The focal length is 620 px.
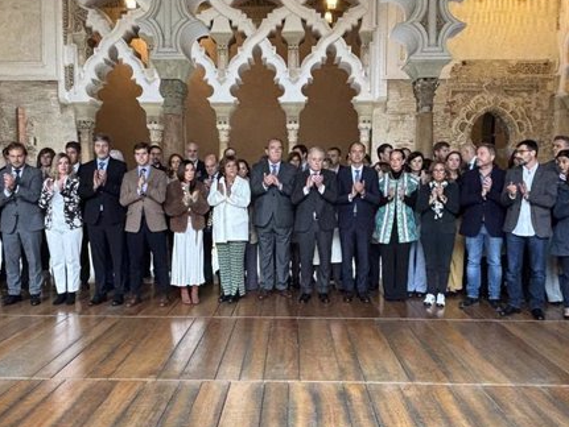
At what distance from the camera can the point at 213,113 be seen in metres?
17.7

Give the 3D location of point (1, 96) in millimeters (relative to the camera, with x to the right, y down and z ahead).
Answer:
(-6498, -2685, 14103)

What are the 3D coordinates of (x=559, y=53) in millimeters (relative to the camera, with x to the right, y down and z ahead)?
(5770, -3372, 13095)

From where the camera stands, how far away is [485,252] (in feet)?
22.6

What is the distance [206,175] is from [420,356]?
3.83 meters

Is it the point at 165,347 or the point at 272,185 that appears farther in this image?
the point at 272,185

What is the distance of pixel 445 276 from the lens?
22.3ft

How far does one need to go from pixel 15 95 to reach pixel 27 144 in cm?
117

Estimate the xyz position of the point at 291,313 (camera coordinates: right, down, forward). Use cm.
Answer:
(7, 103, 638)

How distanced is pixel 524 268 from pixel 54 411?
5.26m

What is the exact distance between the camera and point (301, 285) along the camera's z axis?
23.3 feet

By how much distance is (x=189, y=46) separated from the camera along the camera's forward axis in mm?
8248

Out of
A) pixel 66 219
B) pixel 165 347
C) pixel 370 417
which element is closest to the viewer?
pixel 370 417

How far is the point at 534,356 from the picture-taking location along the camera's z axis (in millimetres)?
5005

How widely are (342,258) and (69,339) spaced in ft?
10.3

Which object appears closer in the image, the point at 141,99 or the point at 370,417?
the point at 370,417

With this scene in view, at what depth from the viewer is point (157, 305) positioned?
22.0 ft

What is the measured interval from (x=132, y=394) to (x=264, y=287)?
3.27 m

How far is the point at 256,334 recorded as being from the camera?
18.3 feet

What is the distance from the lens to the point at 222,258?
6.95 metres

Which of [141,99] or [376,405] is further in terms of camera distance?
[141,99]

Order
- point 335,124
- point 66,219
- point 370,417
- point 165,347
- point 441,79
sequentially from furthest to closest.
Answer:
point 335,124 → point 441,79 → point 66,219 → point 165,347 → point 370,417

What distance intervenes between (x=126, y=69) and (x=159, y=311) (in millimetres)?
13664
